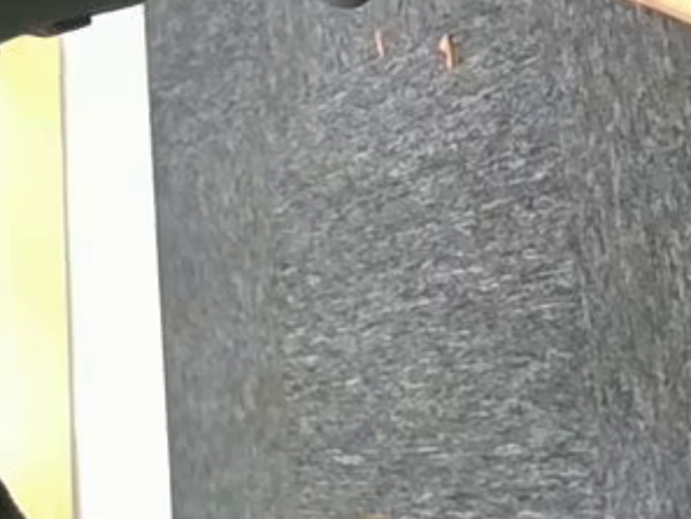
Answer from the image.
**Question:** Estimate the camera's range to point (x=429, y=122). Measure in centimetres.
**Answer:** 98.5 centimetres

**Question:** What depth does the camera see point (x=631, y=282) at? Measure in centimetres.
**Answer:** 76.1 centimetres

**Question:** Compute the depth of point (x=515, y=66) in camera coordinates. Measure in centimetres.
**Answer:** 87.7 centimetres

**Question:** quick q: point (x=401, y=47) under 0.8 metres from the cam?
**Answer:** no

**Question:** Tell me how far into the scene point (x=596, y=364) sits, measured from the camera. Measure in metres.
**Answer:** 0.793 metres

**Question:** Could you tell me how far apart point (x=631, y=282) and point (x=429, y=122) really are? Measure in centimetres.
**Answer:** 30.5 centimetres

